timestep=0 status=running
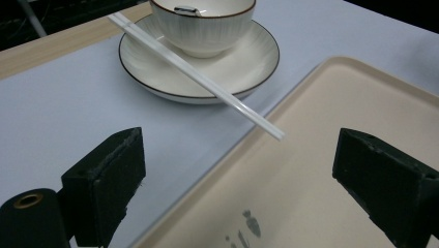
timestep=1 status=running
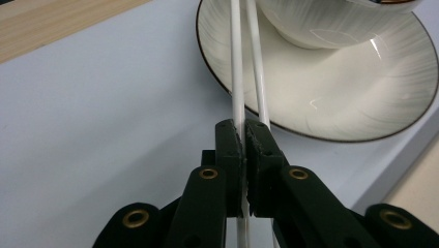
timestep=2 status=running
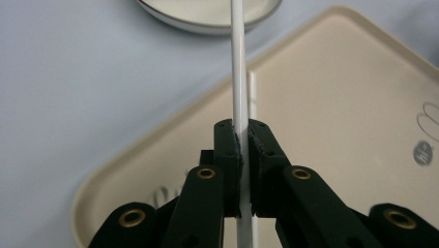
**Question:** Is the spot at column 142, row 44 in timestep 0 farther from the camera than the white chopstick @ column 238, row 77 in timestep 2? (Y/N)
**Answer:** Y

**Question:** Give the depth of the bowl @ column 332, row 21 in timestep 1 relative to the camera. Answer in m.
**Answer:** 0.132 m

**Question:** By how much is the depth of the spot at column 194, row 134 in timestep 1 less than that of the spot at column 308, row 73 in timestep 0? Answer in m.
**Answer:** 0.127 m

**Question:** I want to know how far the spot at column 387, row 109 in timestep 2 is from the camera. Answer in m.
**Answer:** 0.242 m

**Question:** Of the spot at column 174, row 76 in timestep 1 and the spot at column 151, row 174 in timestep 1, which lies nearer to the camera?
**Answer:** the spot at column 151, row 174 in timestep 1

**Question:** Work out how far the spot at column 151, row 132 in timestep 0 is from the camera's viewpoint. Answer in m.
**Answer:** 0.218 m

